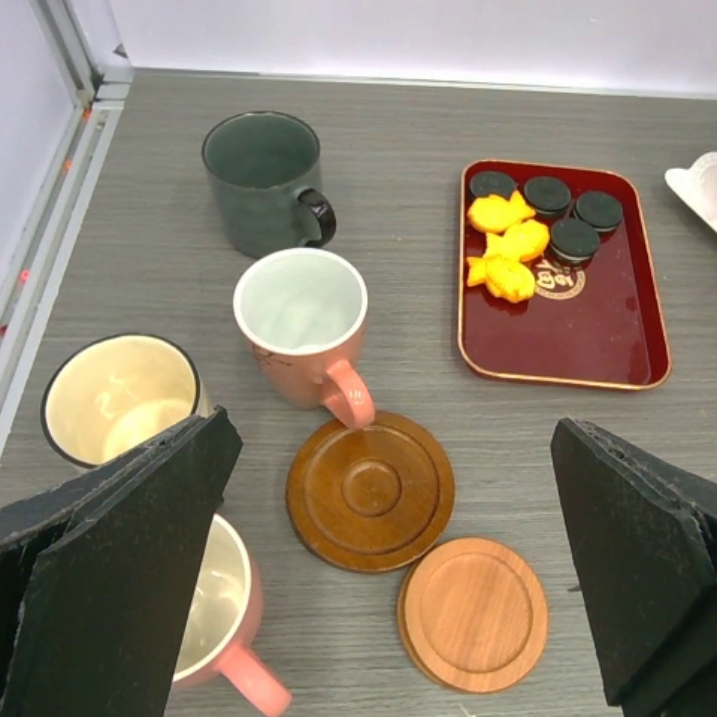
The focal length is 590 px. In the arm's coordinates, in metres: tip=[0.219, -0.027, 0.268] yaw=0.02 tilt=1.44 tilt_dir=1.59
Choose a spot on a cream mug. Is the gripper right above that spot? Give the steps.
Cream mug: pixel (126, 387)
Going straight down, the gripper lands at: (372, 609)
Error right in the image ~ -0.165 m
Error up in the image ~ 0.125 m
Image right, in the arm's axes = (cos(yaw), sin(yaw)) = (cos(0.02), sin(0.02)) = (1.000, 0.020)
Image up, in the arm's axes = (-sin(yaw), cos(yaw)) = (-0.020, 1.000)
Move = error right * image right + error up * image up = -0.165 * (1.000, 0.020) + 0.125 * (-0.020, 1.000) = (-0.168, 0.122) m
Target = tip + move = (0.219, -0.027) + (-0.168, 0.122) = (0.051, 0.095) m
Length of the move = sqrt((-0.168)**2 + 0.122**2) = 0.208 m
Lined up (within 0.02 m)? 0.208 >= 0.02, so no
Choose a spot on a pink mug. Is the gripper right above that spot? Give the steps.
Pink mug: pixel (299, 298)
Going straight down, the gripper lands at: (372, 609)
Error right in the image ~ -0.057 m
Error up in the image ~ 0.190 m
Image right, in the arm's axes = (cos(yaw), sin(yaw)) = (cos(0.02), sin(0.02)) = (1.000, 0.020)
Image up, in the arm's axes = (-sin(yaw), cos(yaw)) = (-0.020, 1.000)
Move = error right * image right + error up * image up = -0.057 * (1.000, 0.020) + 0.190 * (-0.020, 1.000) = (-0.061, 0.189) m
Target = tip + move = (0.219, -0.027) + (-0.061, 0.189) = (0.158, 0.162) m
Length of the move = sqrt((-0.061)**2 + 0.189**2) = 0.199 m
Lined up (within 0.02 m)? 0.199 >= 0.02, so no
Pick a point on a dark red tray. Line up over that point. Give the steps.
Dark red tray: pixel (590, 329)
Going straight down, the gripper lands at: (372, 609)
Error right in the image ~ 0.173 m
Error up in the image ~ 0.217 m
Image right, in the arm's axes = (cos(yaw), sin(yaw)) = (cos(0.02), sin(0.02)) = (1.000, 0.020)
Image up, in the arm's axes = (-sin(yaw), cos(yaw)) = (-0.020, 1.000)
Move = error right * image right + error up * image up = 0.173 * (1.000, 0.020) + 0.217 * (-0.020, 1.000) = (0.169, 0.220) m
Target = tip + move = (0.219, -0.027) + (0.169, 0.220) = (0.388, 0.193) m
Length of the move = sqrt(0.169**2 + 0.220**2) = 0.277 m
Lined up before the move (within 0.02 m)? 0.277 >= 0.02, so no
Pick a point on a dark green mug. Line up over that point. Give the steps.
Dark green mug: pixel (262, 156)
Going straight down, the gripper lands at: (372, 609)
Error right in the image ~ -0.103 m
Error up in the image ~ 0.344 m
Image right, in the arm's axes = (cos(yaw), sin(yaw)) = (cos(0.02), sin(0.02)) = (1.000, 0.020)
Image up, in the arm's axes = (-sin(yaw), cos(yaw)) = (-0.020, 1.000)
Move = error right * image right + error up * image up = -0.103 * (1.000, 0.020) + 0.344 * (-0.020, 1.000) = (-0.110, 0.342) m
Target = tip + move = (0.219, -0.027) + (-0.110, 0.342) = (0.109, 0.315) m
Length of the move = sqrt((-0.110)**2 + 0.342**2) = 0.359 m
Lined up before the move (within 0.02 m)? 0.359 >= 0.02, so no
